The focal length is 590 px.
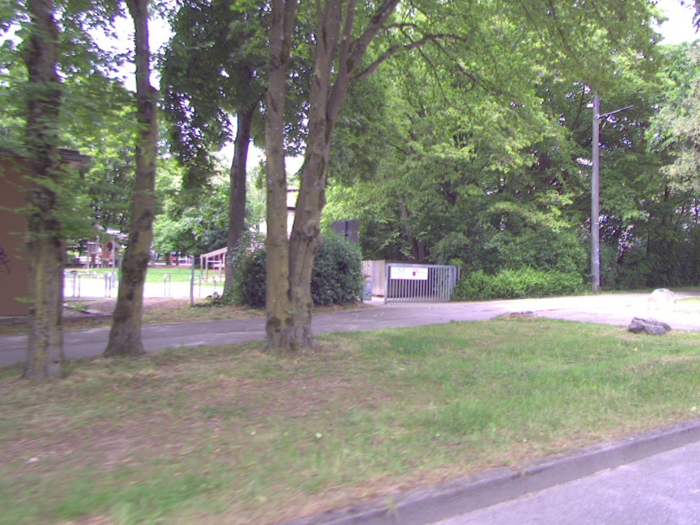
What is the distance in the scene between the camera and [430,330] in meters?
10.7

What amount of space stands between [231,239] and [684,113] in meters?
38.9

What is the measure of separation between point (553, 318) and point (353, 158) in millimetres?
8166

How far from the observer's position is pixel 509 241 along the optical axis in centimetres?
2386

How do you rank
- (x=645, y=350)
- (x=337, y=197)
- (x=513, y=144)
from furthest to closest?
(x=337, y=197), (x=513, y=144), (x=645, y=350)

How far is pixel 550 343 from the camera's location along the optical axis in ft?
29.1

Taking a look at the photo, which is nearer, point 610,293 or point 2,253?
point 2,253

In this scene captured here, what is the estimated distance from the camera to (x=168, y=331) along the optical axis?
1111cm

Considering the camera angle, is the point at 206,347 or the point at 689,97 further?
the point at 689,97

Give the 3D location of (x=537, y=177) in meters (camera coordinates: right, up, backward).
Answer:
(8.77, 3.83, -26.89)

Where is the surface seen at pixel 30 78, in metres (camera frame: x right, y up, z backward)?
(-3.15, 1.76, -5.93)

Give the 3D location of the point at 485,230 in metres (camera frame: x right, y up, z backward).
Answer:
(5.33, 1.22, -22.79)

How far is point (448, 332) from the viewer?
416 inches

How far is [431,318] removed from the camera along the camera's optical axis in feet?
44.5

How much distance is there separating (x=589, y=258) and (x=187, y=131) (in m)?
16.3

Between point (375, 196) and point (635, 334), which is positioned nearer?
point (635, 334)

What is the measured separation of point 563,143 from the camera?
22156 millimetres

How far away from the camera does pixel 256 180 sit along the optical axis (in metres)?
20.7

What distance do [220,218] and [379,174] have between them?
24.9ft

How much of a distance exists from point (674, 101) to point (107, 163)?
54300 millimetres

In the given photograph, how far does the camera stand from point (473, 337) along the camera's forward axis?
9.73m

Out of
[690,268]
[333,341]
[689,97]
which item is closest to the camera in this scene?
[333,341]

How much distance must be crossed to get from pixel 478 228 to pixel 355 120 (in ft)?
28.0
